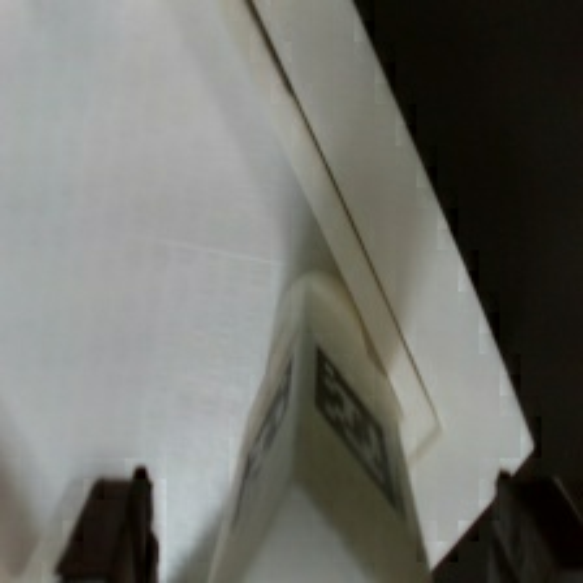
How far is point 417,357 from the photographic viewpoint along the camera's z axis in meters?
0.12

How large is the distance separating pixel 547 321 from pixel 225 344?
11.2 cm

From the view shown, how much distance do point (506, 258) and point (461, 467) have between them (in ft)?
0.15

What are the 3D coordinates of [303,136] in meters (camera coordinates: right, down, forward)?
(0.002, -0.023, 0.112)

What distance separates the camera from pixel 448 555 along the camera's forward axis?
15.8 cm

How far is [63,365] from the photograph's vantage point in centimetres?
15.0

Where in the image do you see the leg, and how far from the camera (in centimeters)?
[339, 417], 8.3 centimeters

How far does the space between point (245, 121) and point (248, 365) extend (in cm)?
4.8

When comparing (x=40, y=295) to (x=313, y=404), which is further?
(x=40, y=295)

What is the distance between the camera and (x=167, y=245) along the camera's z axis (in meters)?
0.14

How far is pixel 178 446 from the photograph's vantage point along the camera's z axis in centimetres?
15.1

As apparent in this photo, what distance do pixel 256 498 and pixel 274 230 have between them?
0.07 metres

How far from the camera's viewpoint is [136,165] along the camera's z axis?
0.457 feet

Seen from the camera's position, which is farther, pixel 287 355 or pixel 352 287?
pixel 352 287

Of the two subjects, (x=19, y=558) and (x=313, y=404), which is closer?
(x=313, y=404)

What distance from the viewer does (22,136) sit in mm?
140

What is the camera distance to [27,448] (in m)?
0.15

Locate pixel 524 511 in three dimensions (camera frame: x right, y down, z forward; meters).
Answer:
(0.041, 0.023, 0.075)
